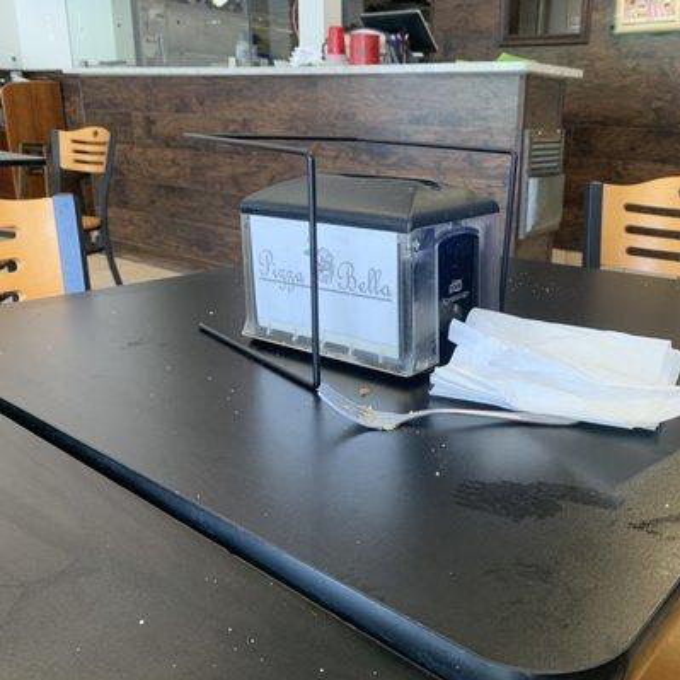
Measured from the camera, the farther of the folded paper napkin at pixel 566,370 and the surface at 201,580 is the folded paper napkin at pixel 566,370.
The distance from the camera to the surface at 360,305 minus the distance to the surface at 425,524 comes out to 10.4 centimeters.
The napkin dispenser at pixel 370,266 has a depth from the camera of 68.6 centimeters.
The camera is separated from the surface at 67,418 by 64.8 centimeters.
